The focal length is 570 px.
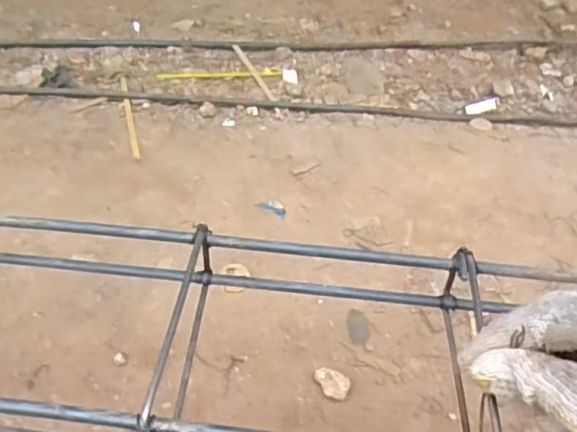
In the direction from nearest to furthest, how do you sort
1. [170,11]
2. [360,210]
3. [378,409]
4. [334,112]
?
[378,409], [360,210], [334,112], [170,11]

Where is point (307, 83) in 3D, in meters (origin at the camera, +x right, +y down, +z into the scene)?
(0.032, -0.220, 0.943)

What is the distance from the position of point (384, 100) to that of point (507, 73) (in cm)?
22.6

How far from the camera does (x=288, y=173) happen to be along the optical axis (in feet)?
2.629

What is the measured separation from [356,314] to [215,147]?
0.333m

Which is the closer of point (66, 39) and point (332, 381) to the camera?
point (332, 381)

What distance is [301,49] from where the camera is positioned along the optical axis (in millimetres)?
992

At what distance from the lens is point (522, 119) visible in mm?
881

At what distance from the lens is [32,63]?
93.0 cm

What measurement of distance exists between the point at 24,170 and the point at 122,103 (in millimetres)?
178

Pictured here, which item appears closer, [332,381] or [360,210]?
[332,381]

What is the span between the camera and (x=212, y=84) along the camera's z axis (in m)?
0.917

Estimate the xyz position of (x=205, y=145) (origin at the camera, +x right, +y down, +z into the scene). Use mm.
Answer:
(-120, -102, 824)

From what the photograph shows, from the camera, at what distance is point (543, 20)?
3.438 ft

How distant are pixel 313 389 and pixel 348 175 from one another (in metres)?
0.319

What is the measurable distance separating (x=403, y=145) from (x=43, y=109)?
0.532 metres

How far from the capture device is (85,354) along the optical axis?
595mm

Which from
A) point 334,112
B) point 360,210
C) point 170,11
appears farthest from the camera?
point 170,11

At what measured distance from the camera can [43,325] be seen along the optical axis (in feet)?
2.026

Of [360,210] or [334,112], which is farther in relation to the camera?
[334,112]

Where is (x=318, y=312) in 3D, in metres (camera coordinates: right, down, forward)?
(0.034, 0.110, 0.651)

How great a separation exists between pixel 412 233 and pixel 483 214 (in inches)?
4.12

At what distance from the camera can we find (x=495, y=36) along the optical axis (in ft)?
3.313
